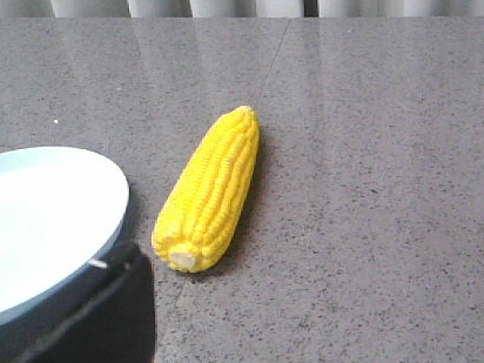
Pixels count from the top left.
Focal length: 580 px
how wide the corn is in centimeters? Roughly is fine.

5cm

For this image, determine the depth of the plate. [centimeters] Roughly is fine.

45cm

